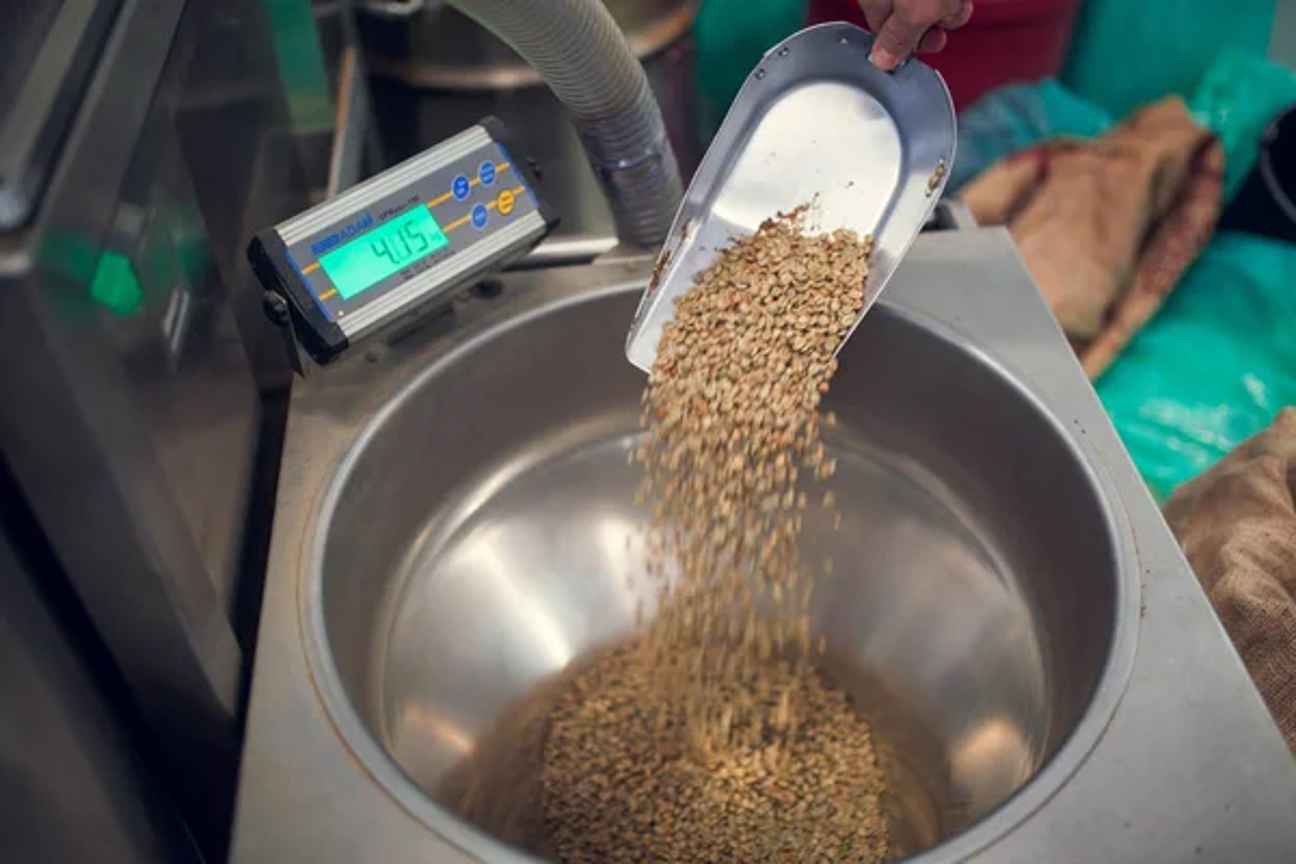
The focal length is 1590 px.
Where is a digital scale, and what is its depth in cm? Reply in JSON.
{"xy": [400, 240], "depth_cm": 101.2}
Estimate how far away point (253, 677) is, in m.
0.891
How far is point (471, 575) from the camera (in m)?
1.109
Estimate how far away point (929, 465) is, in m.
1.125
